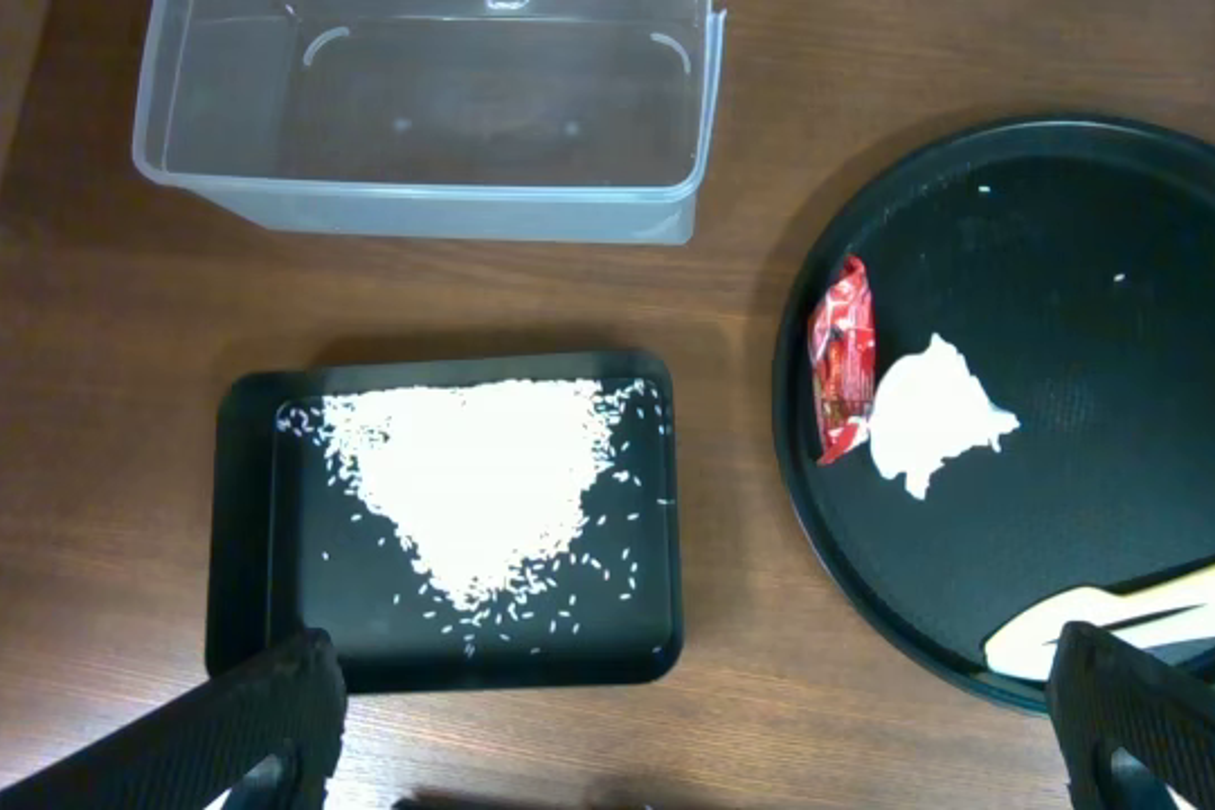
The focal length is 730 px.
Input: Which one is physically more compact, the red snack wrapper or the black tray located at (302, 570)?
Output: red snack wrapper
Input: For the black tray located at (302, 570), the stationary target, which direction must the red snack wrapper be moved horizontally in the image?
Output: left
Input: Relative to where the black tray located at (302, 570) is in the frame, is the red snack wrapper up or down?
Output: up
